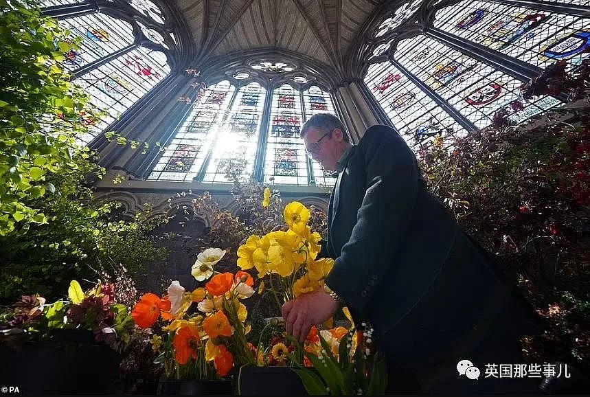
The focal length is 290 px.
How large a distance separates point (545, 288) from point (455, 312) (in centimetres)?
196

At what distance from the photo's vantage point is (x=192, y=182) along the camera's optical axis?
564 centimetres

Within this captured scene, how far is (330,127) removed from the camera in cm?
139

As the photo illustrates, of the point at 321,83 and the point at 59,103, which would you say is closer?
the point at 59,103

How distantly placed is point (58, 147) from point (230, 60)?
38.8 ft

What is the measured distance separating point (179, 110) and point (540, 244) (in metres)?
8.44

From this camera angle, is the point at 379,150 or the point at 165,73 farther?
the point at 165,73

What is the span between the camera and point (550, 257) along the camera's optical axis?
9.89 ft

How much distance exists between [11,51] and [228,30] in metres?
12.2

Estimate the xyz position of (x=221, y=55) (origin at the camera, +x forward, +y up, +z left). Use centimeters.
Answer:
(1194, 589, 302)

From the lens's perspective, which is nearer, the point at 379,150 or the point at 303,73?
the point at 379,150

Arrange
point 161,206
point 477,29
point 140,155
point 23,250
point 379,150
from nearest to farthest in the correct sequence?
1. point 379,150
2. point 23,250
3. point 161,206
4. point 140,155
5. point 477,29

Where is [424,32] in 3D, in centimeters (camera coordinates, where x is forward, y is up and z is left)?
(947, 541, -421)

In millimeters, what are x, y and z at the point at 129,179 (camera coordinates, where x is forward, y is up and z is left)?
(5598, 364, 3192)

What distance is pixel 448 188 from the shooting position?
272 cm

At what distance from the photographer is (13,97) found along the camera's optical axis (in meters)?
1.44

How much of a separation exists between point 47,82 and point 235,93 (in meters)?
9.82

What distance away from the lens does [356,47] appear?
1155 centimetres

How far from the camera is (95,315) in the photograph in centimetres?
110

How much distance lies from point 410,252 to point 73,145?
8.38 ft

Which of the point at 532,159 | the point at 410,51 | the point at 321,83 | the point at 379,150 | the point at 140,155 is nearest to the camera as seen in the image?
the point at 379,150

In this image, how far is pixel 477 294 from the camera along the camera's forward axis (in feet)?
2.85

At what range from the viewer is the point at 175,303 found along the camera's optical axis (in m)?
0.80
